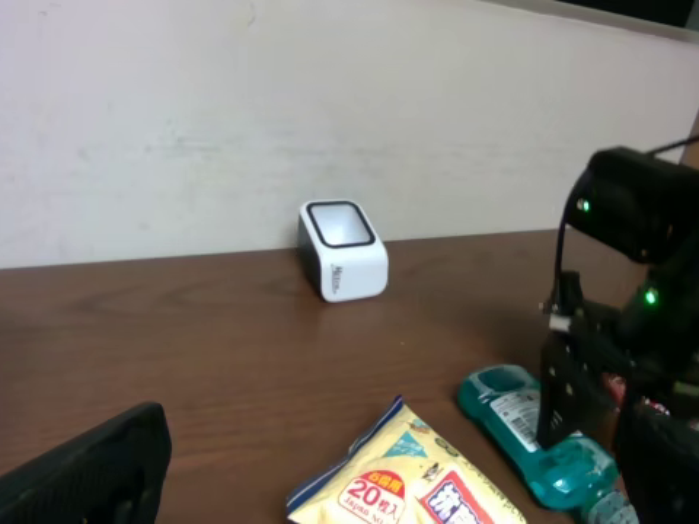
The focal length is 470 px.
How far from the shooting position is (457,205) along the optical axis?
77.8 cm

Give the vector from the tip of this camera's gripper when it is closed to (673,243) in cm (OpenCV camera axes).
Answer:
(21.0, -4.6, 20.3)

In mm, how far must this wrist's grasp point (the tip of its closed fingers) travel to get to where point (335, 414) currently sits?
337

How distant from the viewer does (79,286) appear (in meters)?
0.556

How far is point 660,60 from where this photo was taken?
800 millimetres

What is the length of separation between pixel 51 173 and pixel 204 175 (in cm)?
16.0

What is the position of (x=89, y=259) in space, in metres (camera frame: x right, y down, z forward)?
(-0.316, -0.003, 0.605)

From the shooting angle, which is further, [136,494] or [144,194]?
[144,194]

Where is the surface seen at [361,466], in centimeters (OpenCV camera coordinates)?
(0.9, 13.1, 30.3)

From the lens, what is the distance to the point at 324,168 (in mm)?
663

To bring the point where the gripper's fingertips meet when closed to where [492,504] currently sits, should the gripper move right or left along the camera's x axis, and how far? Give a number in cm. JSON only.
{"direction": "right", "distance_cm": 8.5}

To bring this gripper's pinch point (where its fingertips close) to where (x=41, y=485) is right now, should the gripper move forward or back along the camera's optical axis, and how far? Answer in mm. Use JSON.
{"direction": "back", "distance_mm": 27}

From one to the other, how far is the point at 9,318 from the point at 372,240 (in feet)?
1.259

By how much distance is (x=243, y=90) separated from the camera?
0.581m

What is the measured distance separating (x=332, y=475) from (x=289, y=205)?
16.91 inches

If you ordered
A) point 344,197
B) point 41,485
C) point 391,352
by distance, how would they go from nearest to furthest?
point 41,485 < point 391,352 < point 344,197

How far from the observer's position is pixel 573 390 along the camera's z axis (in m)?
0.314

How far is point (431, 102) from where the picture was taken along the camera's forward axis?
67.8cm

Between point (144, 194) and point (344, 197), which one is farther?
point (344, 197)

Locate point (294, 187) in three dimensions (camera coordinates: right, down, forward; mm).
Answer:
(-73, -103, 660)

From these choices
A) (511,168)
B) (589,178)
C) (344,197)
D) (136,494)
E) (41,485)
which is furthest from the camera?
(511,168)

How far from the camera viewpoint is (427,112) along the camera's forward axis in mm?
682

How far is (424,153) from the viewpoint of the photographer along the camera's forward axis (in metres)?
0.710

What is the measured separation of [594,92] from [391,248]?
451mm

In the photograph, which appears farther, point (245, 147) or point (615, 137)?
point (615, 137)

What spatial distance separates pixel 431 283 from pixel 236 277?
25.7cm

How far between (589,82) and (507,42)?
0.629 feet
